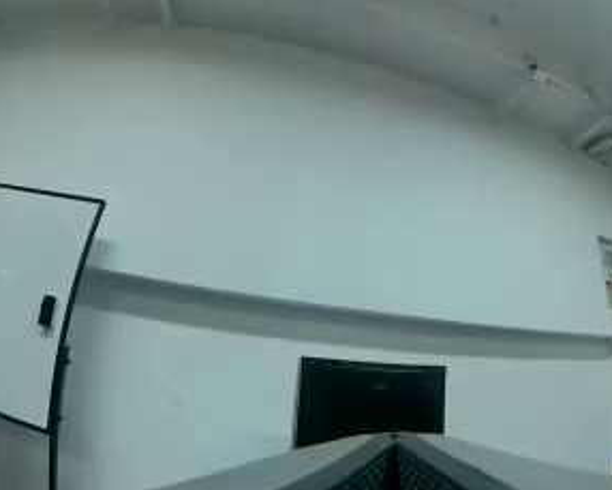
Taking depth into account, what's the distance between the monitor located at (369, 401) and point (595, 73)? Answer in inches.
The vector from the monitor located at (369, 401) to point (595, 73) has a length of 99.4 in.
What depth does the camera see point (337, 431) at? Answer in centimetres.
The z-distance from the camera to point (337, 431) is 75.0 cm.
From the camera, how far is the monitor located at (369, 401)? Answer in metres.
The range from the camera to the monitor located at (369, 401) is 0.777 m.
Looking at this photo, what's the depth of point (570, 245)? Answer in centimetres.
In this image, the depth of point (570, 245) is roughly 163.5 cm.
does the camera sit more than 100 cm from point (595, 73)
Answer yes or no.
yes
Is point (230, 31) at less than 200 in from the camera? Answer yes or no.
yes
